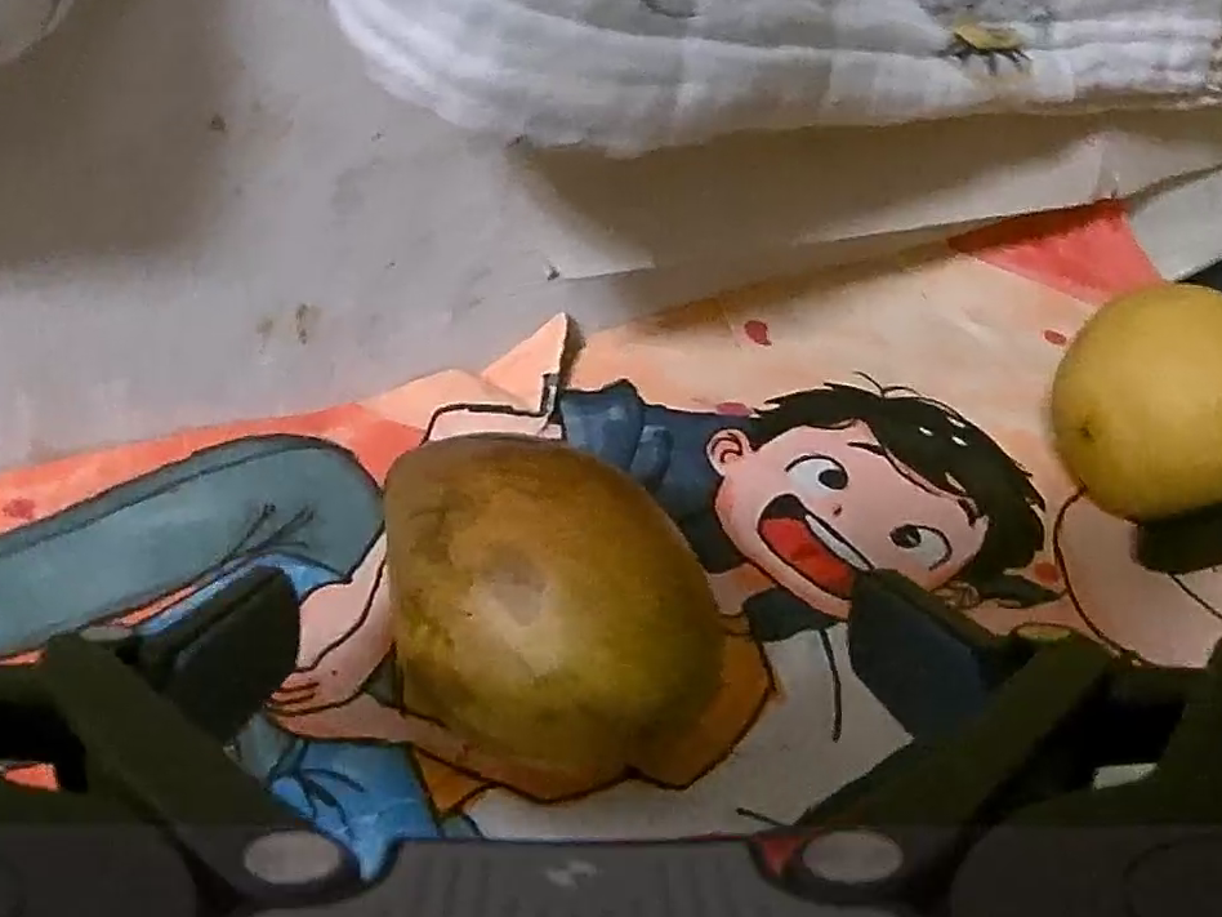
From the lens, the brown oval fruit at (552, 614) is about 13.5 centimeters away.
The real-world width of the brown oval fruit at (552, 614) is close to 4.9 centimeters.
